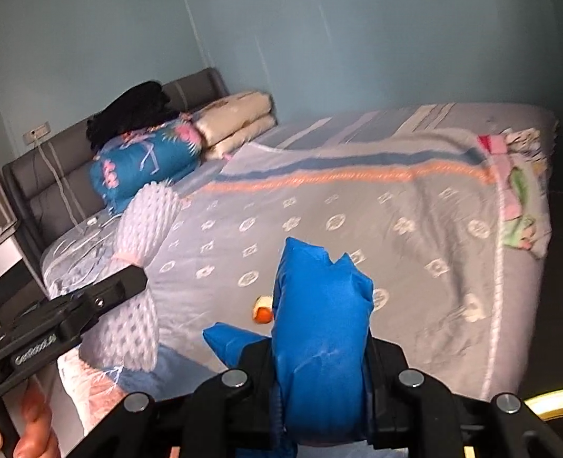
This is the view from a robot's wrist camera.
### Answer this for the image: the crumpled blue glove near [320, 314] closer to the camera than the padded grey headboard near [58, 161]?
Yep

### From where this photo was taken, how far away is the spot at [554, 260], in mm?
899 millimetres

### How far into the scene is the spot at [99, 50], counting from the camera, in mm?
1854 millimetres

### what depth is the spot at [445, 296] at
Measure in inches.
16.8 inches

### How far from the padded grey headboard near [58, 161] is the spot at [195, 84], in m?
1.246 metres

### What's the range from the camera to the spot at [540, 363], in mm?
634 millimetres

